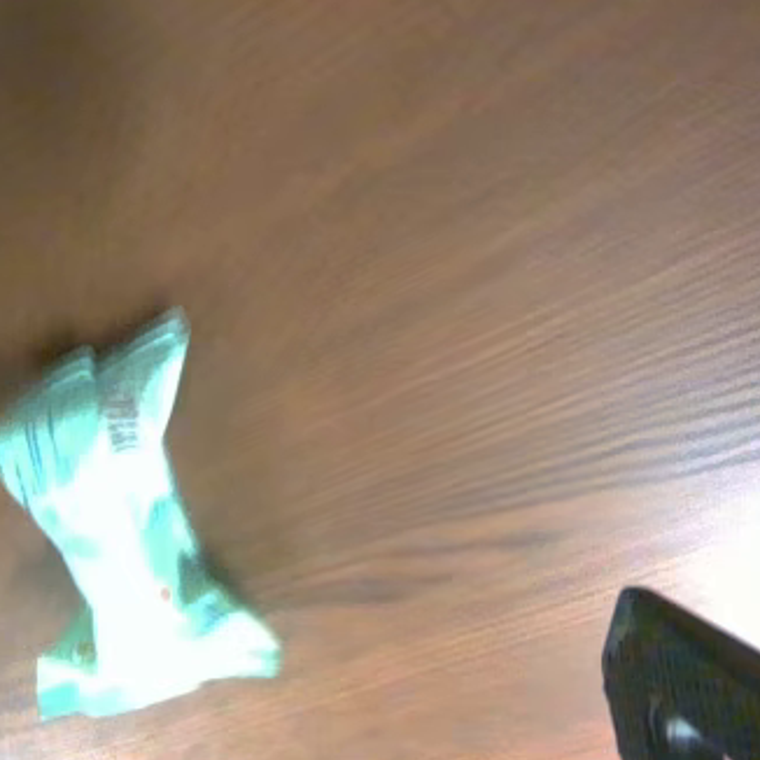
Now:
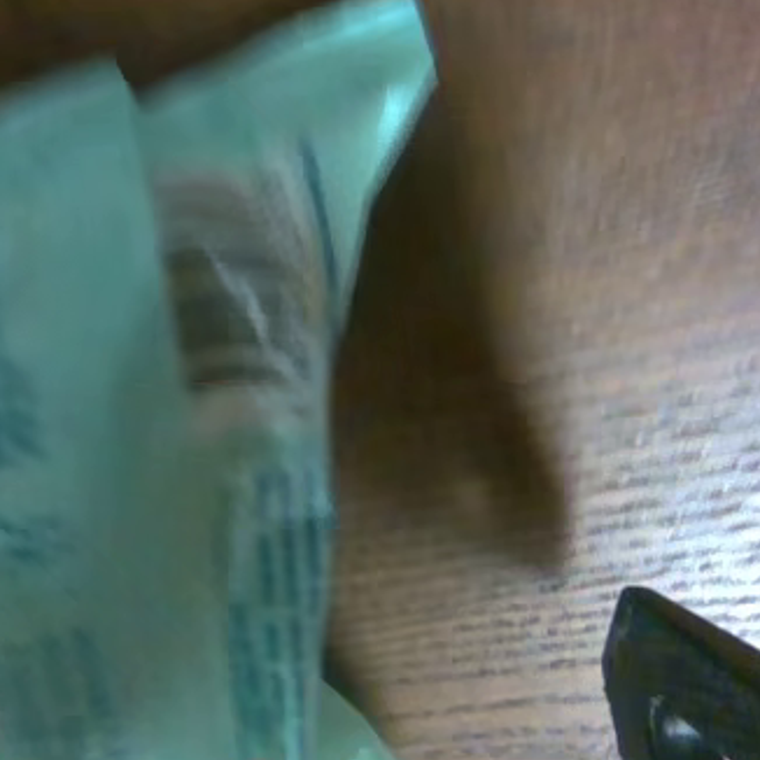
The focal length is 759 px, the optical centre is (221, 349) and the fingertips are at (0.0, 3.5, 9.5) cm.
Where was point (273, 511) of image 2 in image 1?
[152, 495]
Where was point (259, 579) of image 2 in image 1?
[148, 514]
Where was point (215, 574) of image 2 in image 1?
[134, 520]
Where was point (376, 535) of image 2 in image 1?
[212, 511]
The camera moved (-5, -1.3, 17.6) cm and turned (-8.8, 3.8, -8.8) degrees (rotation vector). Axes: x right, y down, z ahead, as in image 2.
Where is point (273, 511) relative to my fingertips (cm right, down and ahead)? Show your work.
In image 1: (152, 495)
Lens distortion: small
Without the rotation = (152, 495) rotated by (8.8, -3.8, 8.8) degrees = (90, 362)
Shift in x = 90 − 273 = -183 px
Pixels from centre = 90 − 221 = -131 px
Depth = (focal length × move right − pixels from centre × move ahead) / shift = (759 × (-5) − (-131) × 17.6) / (-183) = (-3795 − (-2305.6)) / (-183) = -1489.4 / (-183) = 8.1 cm
Right of the camera = (x − centre x) × depth / focal length = (273 − 221) × 8.1 / 759 = 0.6 cm
Down from the camera = (y − centre y) × depth / focal length = (511 − 349) × 8.1 / 759 = 1.7 cm
Offset = (right, down, depth) − fingertips = (0.6, 1.7, 8.1) − (0.0, 3.5, 9.5) = (0.6, -1.8, -1.4) cm
If I closed now, would that point be between the fingertips? no
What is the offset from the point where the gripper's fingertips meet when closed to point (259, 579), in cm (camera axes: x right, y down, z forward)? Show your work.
In image 1: (148, 514)
Lens distortion: small
Without the rotation = (148, 514) rotated by (8.8, -3.8, 8.8) degrees = (84, 380)
Shift in y = 380 − 579 = -199 px
Pixels from centre = 380 − 349 = 31 px
Depth = (focal length × move down − pixels from centre × move ahead) / shift = (759 × (-1.3) − 31 × 17.6) / (-199) = (-986.7 − 545.6) / (-199) = -1532.3 / (-199) = 7.7 cm
Right of the camera = (x − centre x) × depth / focal length = (259 − 221) × 7.7 / 759 = 0.4 cm
Down from the camera = (y − centre y) × depth / focal length = (579 − 349) × 7.7 / 759 = 2.3 cm
Offset = (right, down, depth) − fingertips = (0.4, 2.3, 7.7) − (0.0, 3.5, 9.5) = (0.4, -1.2, -1.8) cm
If I closed now, would that point be between the fingertips? maybe
